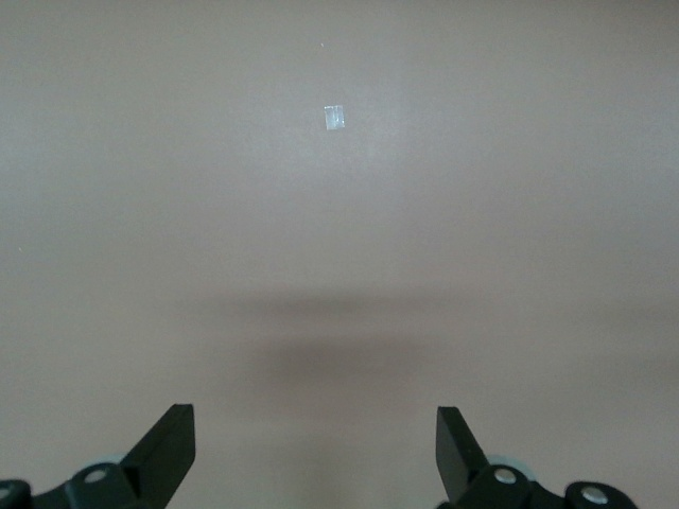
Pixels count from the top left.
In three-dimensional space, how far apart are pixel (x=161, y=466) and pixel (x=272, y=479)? 56.0 centimeters
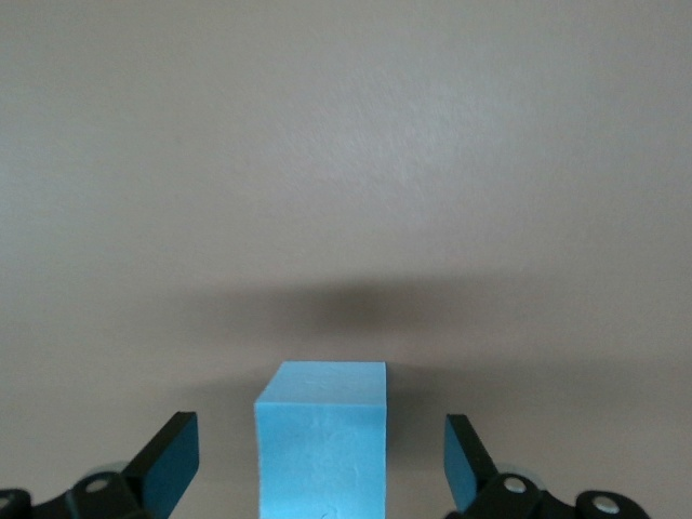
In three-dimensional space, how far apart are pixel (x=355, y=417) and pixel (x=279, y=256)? 9.9 centimeters
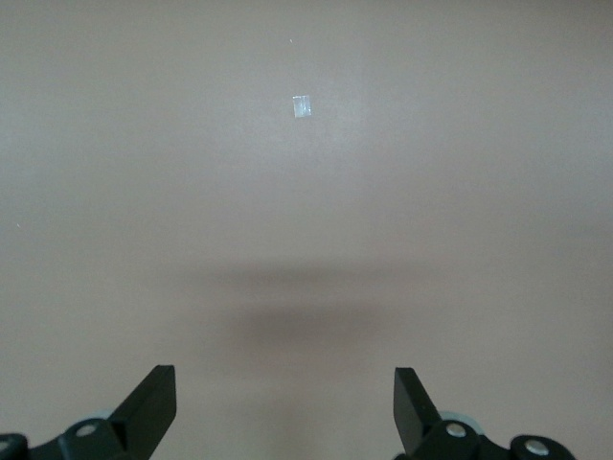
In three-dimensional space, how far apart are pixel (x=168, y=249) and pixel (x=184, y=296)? 8.1 centimeters
